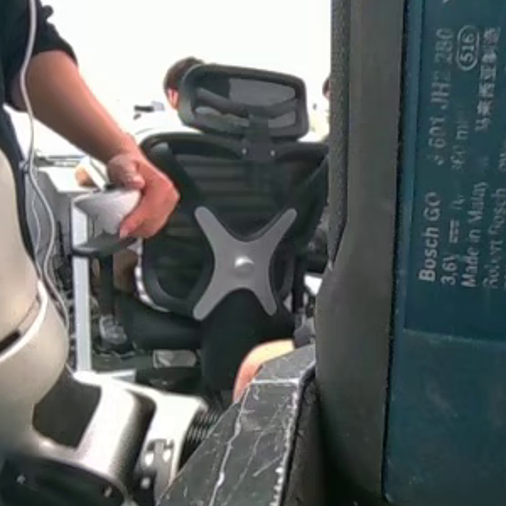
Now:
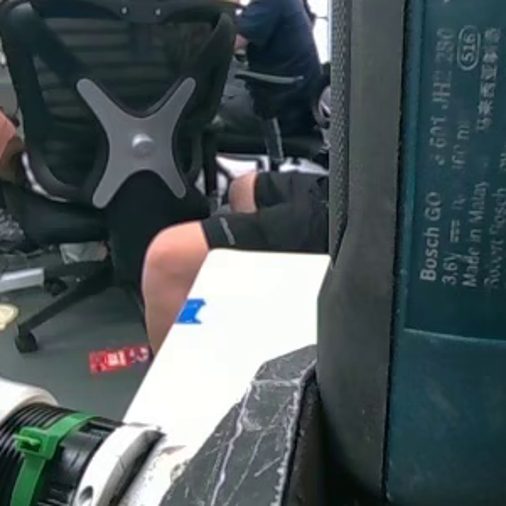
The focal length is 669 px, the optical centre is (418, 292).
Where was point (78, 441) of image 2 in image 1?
out of view
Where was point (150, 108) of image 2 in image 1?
[255, 234]
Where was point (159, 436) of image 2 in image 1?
out of view
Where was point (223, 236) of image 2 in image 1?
hidden
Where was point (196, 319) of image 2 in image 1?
hidden
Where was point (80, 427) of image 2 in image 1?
out of view
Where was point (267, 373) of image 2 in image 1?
on the gripper
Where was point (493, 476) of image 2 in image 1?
on the gripper
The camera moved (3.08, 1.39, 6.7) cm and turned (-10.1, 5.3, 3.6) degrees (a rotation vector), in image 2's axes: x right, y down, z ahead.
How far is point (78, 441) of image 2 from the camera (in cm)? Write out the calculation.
Same point in image 1: out of view, so can't triangulate
Depth by eye ~ 24.4 cm
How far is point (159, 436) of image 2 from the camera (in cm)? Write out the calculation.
Same point in image 1: out of view, so can't triangulate
Depth by eye ~ 26.2 cm
